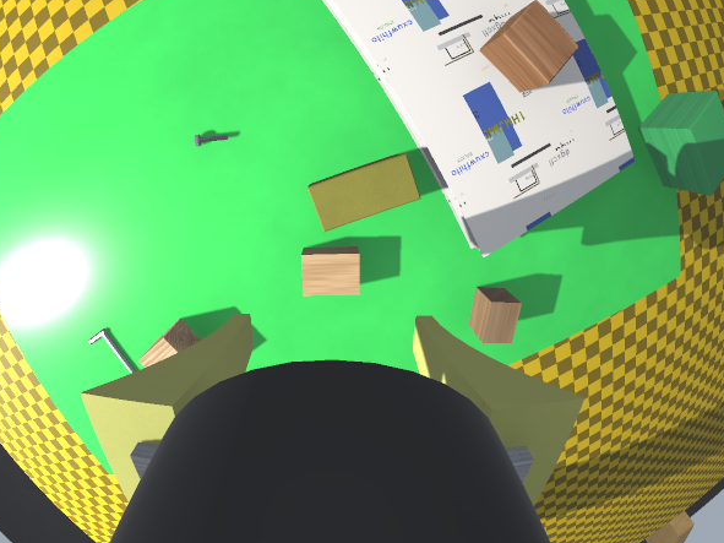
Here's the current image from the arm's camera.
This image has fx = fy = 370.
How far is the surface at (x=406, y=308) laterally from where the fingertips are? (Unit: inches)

1.9 to the right

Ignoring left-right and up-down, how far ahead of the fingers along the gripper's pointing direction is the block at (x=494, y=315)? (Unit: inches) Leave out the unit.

2.0

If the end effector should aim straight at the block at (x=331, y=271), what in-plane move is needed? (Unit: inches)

0.0 to the left; 0.3 up

